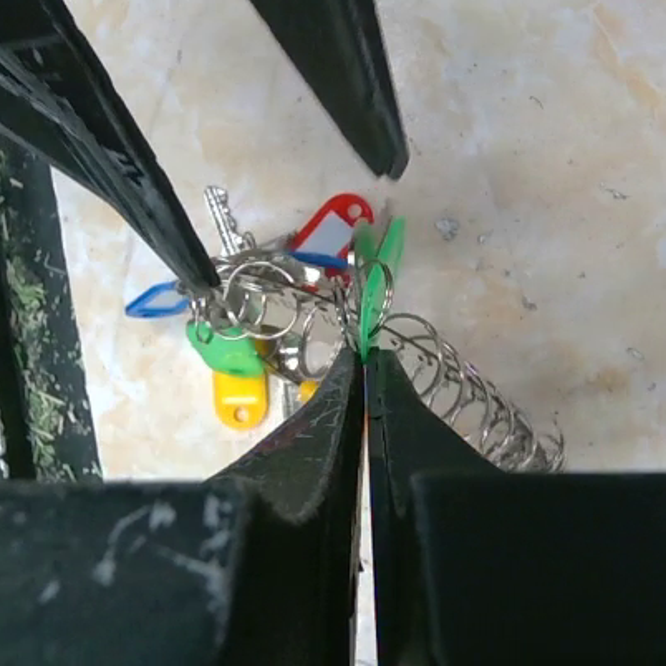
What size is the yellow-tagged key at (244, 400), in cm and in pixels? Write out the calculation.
Real size ~ 2.2 cm
Opposite edges: (214, 400), (267, 400)
Apparent size = 267 - 214 = 53 px
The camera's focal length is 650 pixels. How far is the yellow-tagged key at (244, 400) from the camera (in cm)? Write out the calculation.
Distance from the camera = focal length * real size / apparent size = 650 * 2.2 / 53 = 27.0 cm
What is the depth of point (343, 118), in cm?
14.5
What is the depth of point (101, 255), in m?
0.279
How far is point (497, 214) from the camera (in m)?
0.254
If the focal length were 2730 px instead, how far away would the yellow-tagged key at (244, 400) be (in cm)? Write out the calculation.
Distance from the camera = focal length * real size / apparent size = 2730 * 2.2 / 53 = 113.3 cm
